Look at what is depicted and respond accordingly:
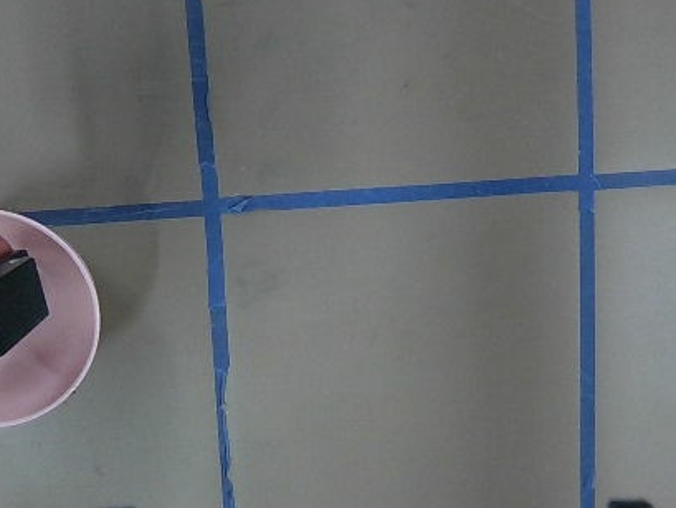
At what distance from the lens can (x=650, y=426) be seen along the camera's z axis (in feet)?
1.70

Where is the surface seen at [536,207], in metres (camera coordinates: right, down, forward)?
(0.125, -0.029, 0.489)

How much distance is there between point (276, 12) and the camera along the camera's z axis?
0.45 meters

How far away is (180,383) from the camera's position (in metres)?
0.48

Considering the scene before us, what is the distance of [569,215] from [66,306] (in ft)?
1.04

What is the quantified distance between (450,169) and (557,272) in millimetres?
97

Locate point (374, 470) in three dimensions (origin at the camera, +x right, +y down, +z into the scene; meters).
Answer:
(0.023, 0.140, 0.499)

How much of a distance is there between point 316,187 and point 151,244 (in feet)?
0.35

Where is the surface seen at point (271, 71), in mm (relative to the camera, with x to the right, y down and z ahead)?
(-40, -109, 458)

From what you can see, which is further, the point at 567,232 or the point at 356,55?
the point at 567,232

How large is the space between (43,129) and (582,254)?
1.120 ft

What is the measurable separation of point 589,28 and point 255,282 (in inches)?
10.16

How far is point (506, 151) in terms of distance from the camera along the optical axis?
1.579ft

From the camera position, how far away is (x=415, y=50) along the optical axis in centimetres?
46.6

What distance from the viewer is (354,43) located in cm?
46.1

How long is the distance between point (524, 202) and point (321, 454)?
206mm

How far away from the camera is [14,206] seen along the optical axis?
17.75 inches

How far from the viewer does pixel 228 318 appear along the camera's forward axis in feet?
1.56

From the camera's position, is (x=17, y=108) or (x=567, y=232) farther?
(x=567, y=232)

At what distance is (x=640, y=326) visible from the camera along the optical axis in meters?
0.51
